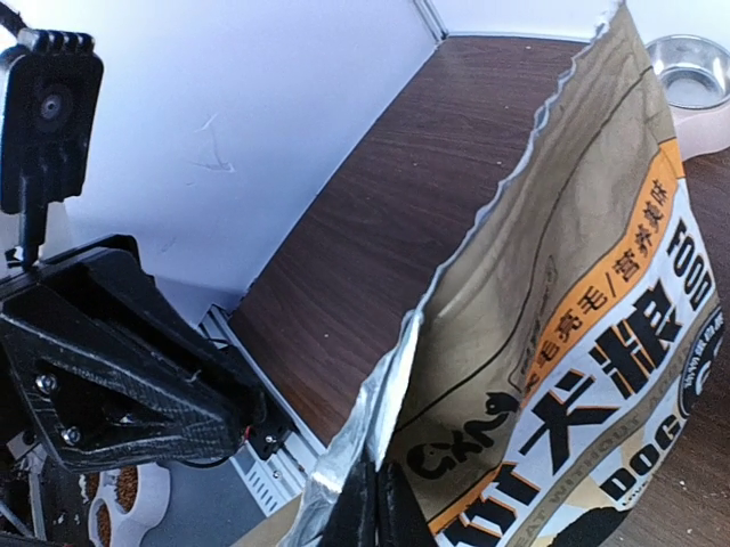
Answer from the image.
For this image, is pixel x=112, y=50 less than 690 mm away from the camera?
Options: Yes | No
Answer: Yes
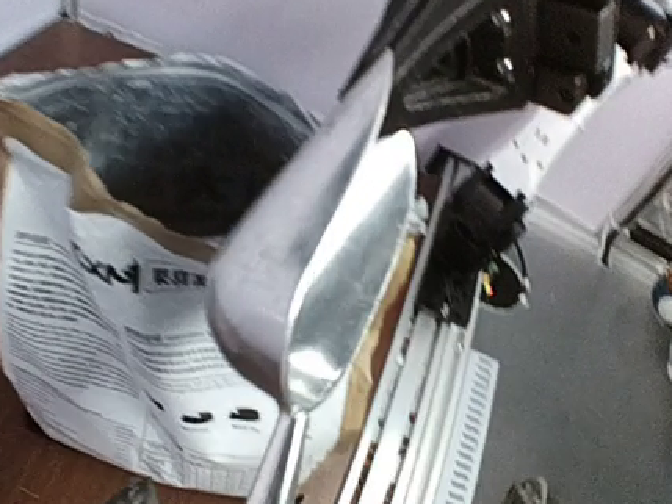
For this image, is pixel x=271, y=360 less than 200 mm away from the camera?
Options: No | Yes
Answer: Yes
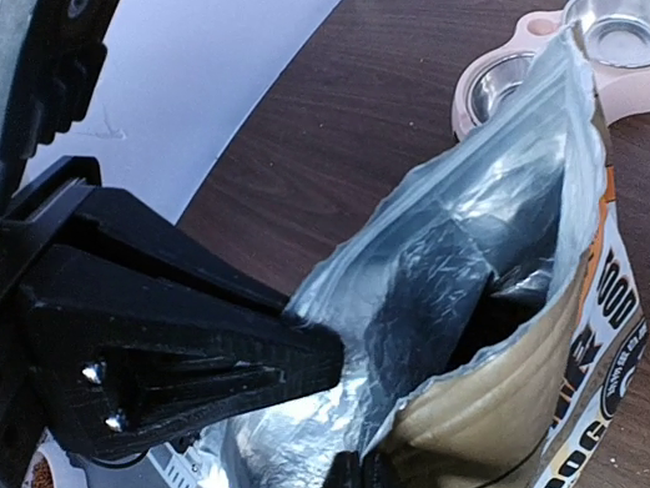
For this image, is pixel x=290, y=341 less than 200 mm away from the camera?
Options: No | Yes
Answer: Yes
